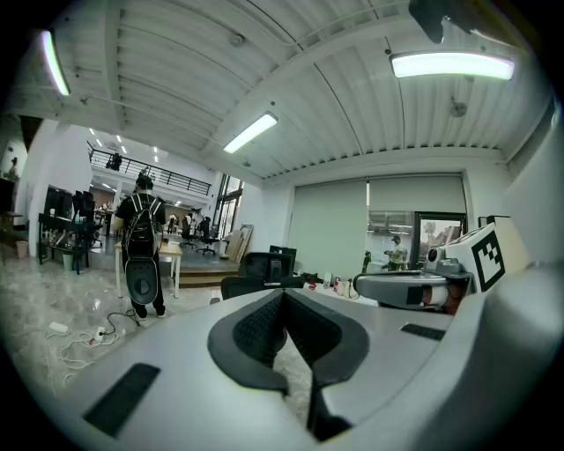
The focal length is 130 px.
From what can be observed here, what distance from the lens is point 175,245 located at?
2.241 metres

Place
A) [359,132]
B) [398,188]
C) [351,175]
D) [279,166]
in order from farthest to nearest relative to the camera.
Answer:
[279,166]
[351,175]
[398,188]
[359,132]

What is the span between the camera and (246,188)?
4747 millimetres

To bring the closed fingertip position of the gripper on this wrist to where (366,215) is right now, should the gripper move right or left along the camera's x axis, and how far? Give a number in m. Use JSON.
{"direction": "right", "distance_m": 1.581}

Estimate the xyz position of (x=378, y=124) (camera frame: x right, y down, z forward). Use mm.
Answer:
(1346, -1400, 1353)

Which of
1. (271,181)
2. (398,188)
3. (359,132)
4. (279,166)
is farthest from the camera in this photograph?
(271,181)

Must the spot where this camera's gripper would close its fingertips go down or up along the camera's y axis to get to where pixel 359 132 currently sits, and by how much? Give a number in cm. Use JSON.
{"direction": "up", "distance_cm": 145.4}

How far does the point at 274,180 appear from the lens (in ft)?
11.869

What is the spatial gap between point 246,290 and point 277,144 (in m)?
2.460

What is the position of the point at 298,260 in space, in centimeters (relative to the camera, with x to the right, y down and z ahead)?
(38.5, 82.8, 303.6)

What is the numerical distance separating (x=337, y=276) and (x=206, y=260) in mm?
3388

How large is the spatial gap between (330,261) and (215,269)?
8.595ft

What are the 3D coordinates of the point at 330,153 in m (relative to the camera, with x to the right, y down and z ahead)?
(0.930, -1.375, 2.315)

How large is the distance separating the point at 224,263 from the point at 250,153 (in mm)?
2948

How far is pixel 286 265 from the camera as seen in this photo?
2.669ft

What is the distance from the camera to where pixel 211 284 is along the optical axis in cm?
246.3

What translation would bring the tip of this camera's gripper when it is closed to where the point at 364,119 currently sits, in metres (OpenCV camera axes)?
(1.105, -1.480, 1.238)

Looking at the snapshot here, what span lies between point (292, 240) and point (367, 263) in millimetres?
1744

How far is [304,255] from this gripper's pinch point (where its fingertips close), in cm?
296.8

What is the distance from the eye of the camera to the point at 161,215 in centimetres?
118.3

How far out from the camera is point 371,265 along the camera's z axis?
213.1 cm

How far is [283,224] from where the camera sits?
129.88 inches

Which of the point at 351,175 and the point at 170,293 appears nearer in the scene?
the point at 170,293

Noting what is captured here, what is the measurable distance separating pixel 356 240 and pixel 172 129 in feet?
13.683

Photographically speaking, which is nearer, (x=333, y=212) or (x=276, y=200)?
(x=333, y=212)

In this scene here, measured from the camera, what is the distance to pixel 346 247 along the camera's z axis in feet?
7.955
